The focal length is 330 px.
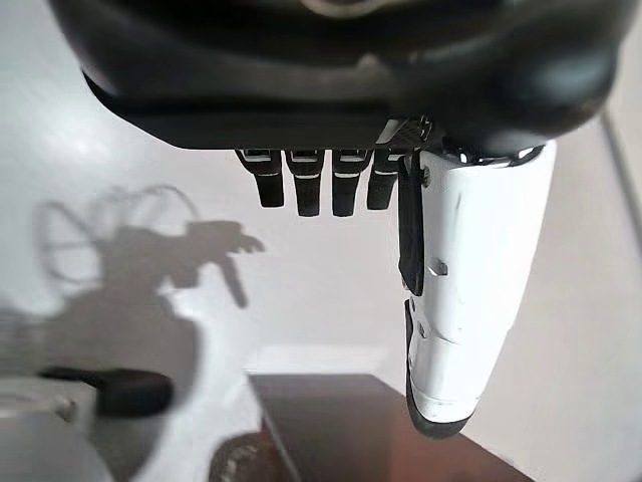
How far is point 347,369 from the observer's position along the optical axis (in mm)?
658

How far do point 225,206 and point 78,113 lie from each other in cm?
27.4

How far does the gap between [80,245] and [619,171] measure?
144.3 cm

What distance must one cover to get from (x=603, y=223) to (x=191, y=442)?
3.982ft

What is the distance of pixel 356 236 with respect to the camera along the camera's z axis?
718 millimetres

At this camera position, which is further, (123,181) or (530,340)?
(530,340)

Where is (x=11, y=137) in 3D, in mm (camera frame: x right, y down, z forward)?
(-488, -153, 497)

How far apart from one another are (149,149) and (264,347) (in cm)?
40.9

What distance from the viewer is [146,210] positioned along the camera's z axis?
21.95 inches

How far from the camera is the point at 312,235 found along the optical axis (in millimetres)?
675

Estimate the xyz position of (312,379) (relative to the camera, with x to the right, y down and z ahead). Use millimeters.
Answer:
(-34, 273, 627)

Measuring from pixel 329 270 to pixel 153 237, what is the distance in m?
0.329

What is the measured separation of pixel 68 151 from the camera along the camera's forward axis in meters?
0.525

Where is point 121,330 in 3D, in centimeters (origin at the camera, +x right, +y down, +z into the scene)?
(-32.7, 14.8, 51.3)

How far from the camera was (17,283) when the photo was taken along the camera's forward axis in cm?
47.0

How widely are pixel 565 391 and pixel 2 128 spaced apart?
1.298 m

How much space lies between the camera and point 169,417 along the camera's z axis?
51.9 centimetres

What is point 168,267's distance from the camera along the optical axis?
55.5 centimetres

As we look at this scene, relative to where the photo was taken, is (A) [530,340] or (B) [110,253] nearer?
(B) [110,253]

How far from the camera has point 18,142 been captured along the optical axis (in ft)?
1.638
